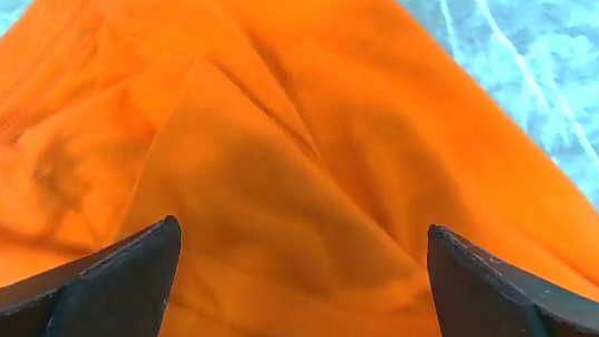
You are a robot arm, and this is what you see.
How far in front of the end effector tip, along its axis, is the orange cloth near (211, 68)? Tell me briefly. Approx. 5.5 centimetres.
How much lateral travel brings the tool tip in line with the orange cloth near (211, 68)? Tell me briefly. That's 3.5 centimetres left.
